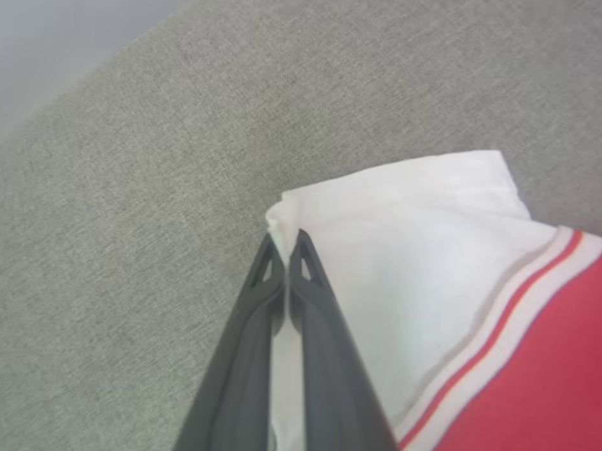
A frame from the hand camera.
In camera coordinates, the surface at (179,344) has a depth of 14.6 cm.
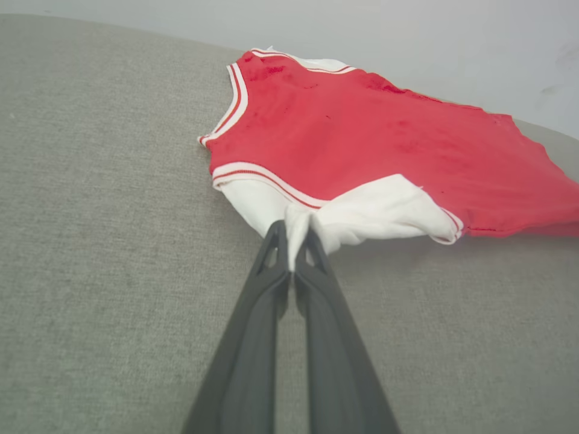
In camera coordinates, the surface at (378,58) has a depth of 61.7 cm.
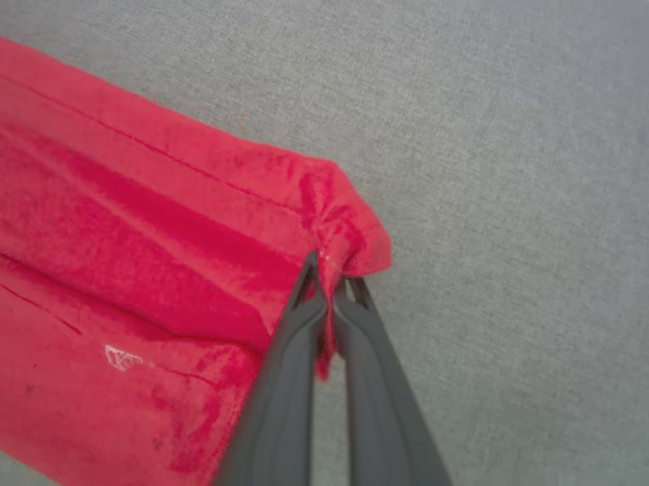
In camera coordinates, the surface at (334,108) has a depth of 18.4 cm.
